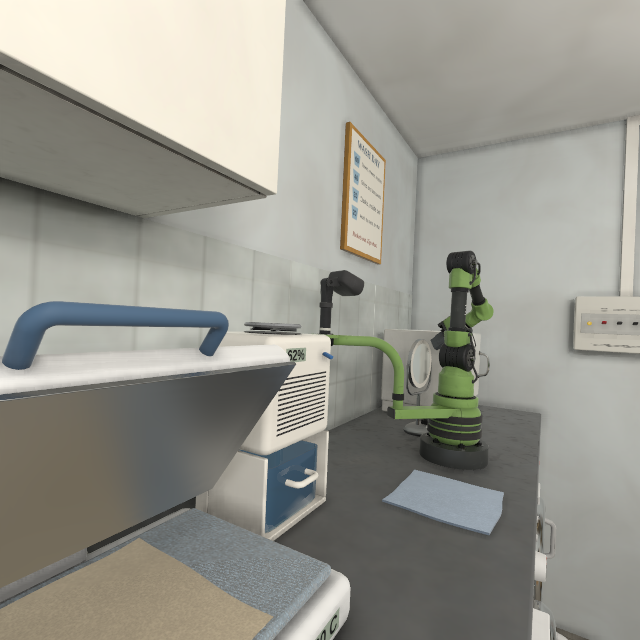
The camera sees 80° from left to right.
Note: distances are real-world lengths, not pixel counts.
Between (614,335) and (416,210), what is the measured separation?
1035 mm

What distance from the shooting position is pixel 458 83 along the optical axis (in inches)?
53.78

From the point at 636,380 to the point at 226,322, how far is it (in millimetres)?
1781

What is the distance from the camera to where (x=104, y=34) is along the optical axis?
0.998 feet

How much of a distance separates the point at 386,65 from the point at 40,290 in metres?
1.283

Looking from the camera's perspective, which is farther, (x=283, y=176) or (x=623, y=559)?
(x=623, y=559)

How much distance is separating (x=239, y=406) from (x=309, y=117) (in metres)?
0.946

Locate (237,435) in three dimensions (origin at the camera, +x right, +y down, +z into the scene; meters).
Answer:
(-0.108, 0.151, 0.494)

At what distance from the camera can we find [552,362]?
1650 mm

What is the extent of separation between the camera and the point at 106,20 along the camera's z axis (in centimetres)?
30.5

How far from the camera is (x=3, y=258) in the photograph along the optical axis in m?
0.487

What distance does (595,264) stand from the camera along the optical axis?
1582 mm

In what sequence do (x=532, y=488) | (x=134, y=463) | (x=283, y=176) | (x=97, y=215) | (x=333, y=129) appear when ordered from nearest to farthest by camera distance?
(x=134, y=463)
(x=97, y=215)
(x=532, y=488)
(x=283, y=176)
(x=333, y=129)

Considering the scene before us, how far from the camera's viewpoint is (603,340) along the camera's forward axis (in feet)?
4.935

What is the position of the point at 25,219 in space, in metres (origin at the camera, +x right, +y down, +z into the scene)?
(-0.395, -0.135, 0.506)

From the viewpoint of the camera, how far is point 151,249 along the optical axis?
0.669 m

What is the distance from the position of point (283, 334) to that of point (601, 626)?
1.929 meters

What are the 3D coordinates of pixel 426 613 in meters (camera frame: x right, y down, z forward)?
(0.132, 0.363, 0.468)

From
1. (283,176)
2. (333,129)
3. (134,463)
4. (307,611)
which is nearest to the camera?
(134,463)

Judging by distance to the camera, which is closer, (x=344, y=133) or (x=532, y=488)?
(x=532, y=488)

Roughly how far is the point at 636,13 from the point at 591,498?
5.531 ft

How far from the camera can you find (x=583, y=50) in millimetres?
1180

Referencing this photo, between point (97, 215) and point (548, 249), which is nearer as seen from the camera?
point (97, 215)
